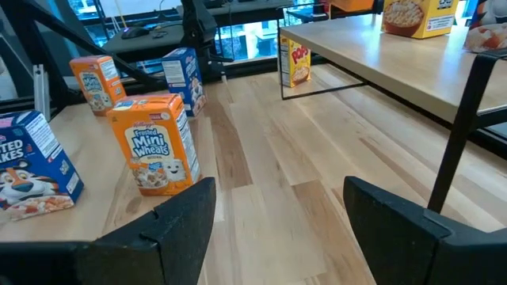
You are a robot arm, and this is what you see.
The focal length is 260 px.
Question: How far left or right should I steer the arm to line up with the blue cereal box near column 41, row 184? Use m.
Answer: I'd say 0.270 meters to the left.

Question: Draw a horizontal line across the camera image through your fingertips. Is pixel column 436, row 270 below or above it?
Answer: Pixel column 436, row 270 appears below the fingertips in the camera image.

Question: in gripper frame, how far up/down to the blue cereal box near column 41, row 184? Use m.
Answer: You'd move 0.098 meters down.

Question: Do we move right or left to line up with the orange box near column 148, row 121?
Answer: Left, no doubt.

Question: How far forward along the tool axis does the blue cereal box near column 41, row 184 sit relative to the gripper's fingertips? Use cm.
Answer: 17.0 centimeters ahead.

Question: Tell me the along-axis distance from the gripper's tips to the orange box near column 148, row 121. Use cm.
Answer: 17.3 centimeters in the pointing direction.

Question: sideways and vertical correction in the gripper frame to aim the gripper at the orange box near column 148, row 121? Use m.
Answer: The gripper should go 0.131 meters to the left and 0.021 meters down.

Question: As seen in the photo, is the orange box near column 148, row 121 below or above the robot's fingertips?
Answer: In the photo, the orange box near column 148, row 121 is above the robot's fingertips.

